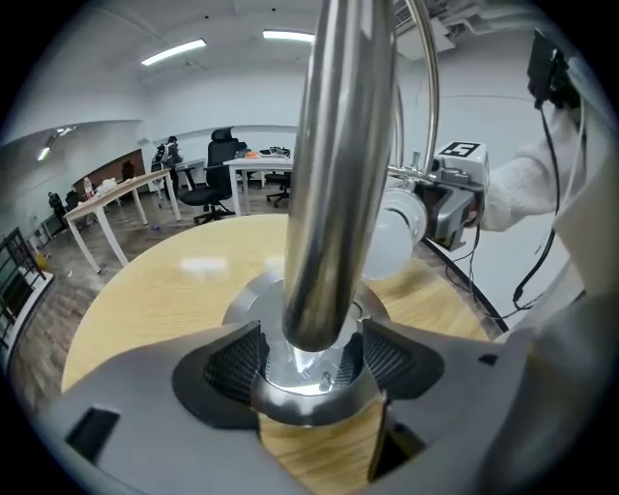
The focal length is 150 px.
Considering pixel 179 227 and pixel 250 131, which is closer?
pixel 179 227

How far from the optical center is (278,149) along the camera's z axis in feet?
9.629

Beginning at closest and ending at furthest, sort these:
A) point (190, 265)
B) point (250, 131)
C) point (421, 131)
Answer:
point (190, 265), point (421, 131), point (250, 131)

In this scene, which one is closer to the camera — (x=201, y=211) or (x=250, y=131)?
(x=201, y=211)

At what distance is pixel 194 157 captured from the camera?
9.241ft

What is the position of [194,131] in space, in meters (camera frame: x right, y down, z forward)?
(-2.921, -2.909, 2.452)

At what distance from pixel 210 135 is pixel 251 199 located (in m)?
2.363

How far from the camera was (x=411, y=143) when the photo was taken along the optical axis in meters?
2.030

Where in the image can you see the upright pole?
[334,175]

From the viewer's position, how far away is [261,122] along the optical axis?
2.770 m

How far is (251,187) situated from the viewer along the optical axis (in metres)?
3.227

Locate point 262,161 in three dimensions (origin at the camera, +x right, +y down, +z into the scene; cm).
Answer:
(-48.4, -84.6, 126.3)

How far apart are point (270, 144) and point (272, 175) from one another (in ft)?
6.082

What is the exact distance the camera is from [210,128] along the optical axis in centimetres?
252.2

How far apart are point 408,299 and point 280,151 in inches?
145.53

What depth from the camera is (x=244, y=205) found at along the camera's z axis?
7.093 ft

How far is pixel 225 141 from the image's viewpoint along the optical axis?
1366 millimetres

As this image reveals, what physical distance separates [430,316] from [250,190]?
3456mm
